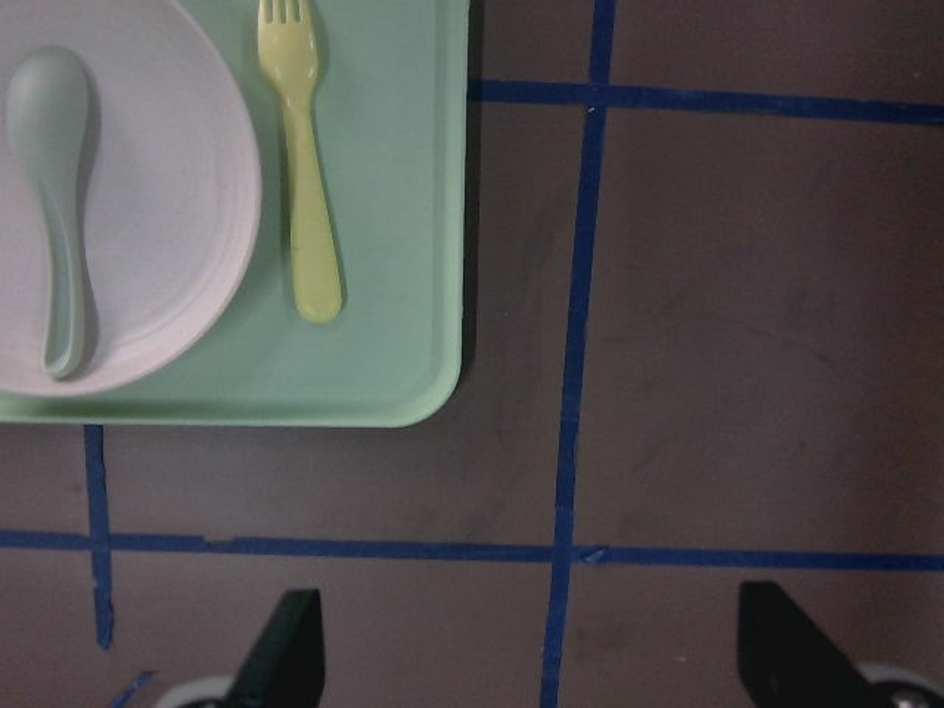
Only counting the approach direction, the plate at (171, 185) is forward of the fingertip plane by 6.7 inches.
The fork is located 10.6 inches from the end effector's fingertips.
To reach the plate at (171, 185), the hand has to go left.
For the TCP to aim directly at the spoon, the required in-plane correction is 7.9 inches left and 6.2 inches up.
